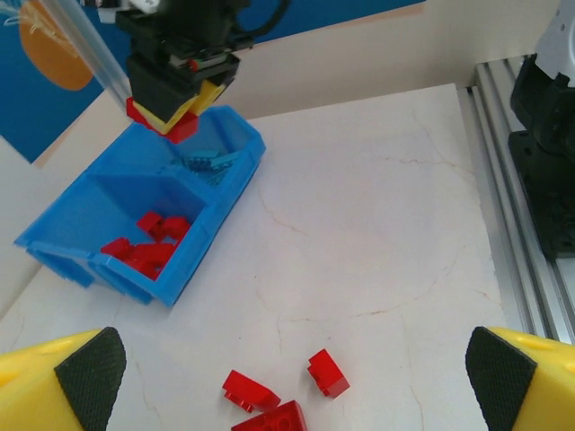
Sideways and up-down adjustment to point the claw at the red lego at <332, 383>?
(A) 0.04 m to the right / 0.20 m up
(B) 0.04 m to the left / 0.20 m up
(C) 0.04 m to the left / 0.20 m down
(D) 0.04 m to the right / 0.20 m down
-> (D)
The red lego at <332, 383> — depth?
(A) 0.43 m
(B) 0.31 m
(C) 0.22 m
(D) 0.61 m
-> (B)
